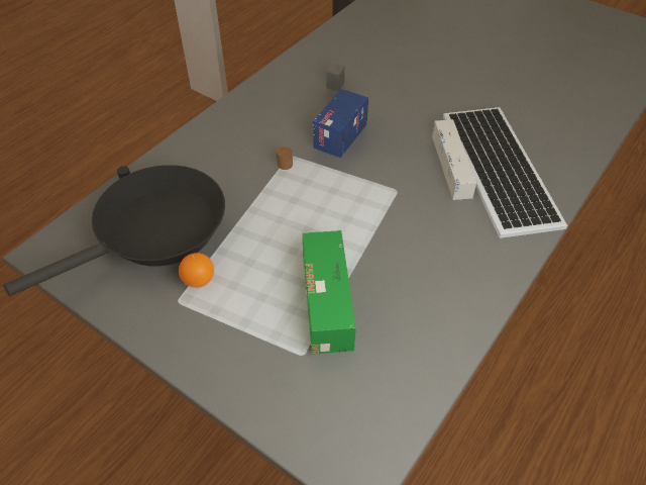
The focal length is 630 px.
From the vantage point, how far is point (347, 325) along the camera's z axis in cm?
96.1

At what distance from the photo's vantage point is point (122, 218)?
119.4 cm

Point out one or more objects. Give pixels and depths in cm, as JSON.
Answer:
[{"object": "pan", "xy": [145, 221], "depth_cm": 118.9}, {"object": "keyboard", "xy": [505, 175], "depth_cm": 125.2}, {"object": "box", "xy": [328, 293], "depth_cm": 100.0}, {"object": "cylinder", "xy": [285, 158], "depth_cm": 126.0}]

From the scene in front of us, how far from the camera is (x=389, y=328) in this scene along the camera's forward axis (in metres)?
1.039

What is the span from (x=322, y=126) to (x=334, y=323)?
47.3 centimetres

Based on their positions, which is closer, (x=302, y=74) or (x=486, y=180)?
(x=486, y=180)

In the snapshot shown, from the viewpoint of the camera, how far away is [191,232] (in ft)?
3.841

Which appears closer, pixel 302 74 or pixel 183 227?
pixel 183 227

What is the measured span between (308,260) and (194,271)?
191 millimetres

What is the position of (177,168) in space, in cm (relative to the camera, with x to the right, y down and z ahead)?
(-28.3, -14.4, 123.0)

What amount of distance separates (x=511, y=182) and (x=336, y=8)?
130.1 centimetres

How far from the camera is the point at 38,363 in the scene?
6.333 ft

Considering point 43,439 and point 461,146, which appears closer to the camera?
point 461,146

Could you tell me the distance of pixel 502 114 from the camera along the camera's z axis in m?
1.381

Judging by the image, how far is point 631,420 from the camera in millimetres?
1808

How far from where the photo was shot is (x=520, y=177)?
1.248 meters

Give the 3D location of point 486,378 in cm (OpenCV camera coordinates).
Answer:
(48.9, 40.7, 189.6)

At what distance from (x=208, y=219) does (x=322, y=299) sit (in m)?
0.322
